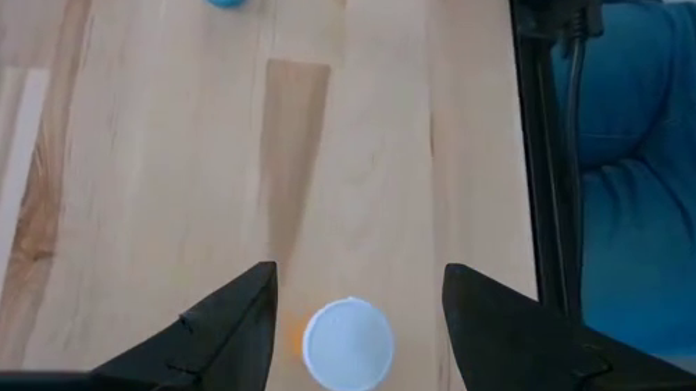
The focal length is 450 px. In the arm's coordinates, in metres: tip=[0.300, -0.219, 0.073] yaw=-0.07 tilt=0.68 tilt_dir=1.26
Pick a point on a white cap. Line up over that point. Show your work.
White cap: pixel (348, 347)
Spot straight below the gripper: (347, 296)
Offset right in the picture ≈ 0.000 m
Offset up in the picture ≈ -0.014 m
Picture right, in the arm's axes = (cos(yaw), sin(yaw)) = (cos(-0.07), sin(-0.07)) = (0.998, -0.070)
Picture up, in the arm's axes = (-sin(yaw), cos(yaw)) = (0.070, 0.998)
Move = offset right × picture right + offset up × picture up = 0.000 × (0.998, -0.070) + (-0.014) × (0.070, 0.998) = (-0.001, -0.014) m
New position = tip + move = (0.300, -0.219) + (-0.001, -0.014) = (0.299, -0.233) m
Distance to move = √((-0.001)² + (-0.014)²) = 0.014 m
Lined up to begin with (within 0.02 m)? 0.014 < 0.02, so yes
